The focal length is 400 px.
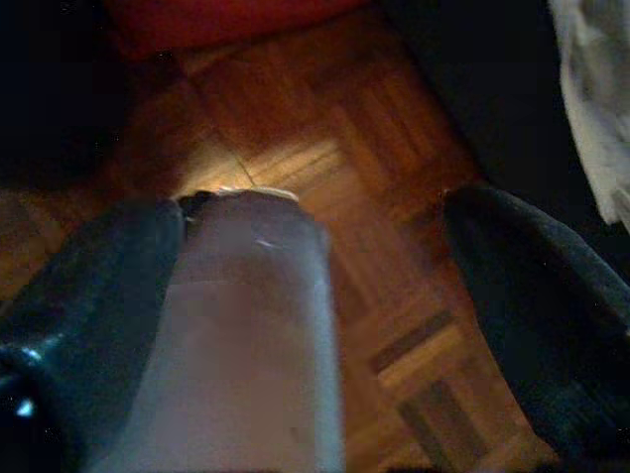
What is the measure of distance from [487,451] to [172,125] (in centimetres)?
59.9

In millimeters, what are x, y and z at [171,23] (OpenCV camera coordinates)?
(-155, -230, 425)

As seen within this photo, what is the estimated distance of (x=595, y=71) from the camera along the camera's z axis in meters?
0.288

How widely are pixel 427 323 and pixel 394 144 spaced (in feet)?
0.791

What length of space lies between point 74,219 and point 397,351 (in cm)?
46.1

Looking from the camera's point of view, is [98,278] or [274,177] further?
[274,177]

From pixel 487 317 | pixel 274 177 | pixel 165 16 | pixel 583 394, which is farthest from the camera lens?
pixel 274 177

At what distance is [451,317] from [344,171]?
24.1 centimetres

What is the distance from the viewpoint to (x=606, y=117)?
301mm

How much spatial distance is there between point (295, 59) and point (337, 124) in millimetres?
99

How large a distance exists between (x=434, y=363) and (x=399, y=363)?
0.047 m

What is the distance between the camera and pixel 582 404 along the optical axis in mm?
61

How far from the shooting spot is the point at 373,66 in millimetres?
523

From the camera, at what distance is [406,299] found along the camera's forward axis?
1.730ft

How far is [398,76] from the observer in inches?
20.70

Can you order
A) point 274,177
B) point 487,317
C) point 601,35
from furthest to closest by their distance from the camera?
point 274,177, point 601,35, point 487,317

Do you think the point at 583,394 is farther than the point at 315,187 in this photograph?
No

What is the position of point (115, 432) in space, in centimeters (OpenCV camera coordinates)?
(-3.6, 3.5, 7.2)

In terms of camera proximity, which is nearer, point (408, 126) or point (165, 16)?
point (165, 16)

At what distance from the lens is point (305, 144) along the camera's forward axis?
20.58 inches

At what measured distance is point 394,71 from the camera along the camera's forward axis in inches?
20.68

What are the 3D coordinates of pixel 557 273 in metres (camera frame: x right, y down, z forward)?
(0.039, 0.006, 0.064)

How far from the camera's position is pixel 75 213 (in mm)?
525
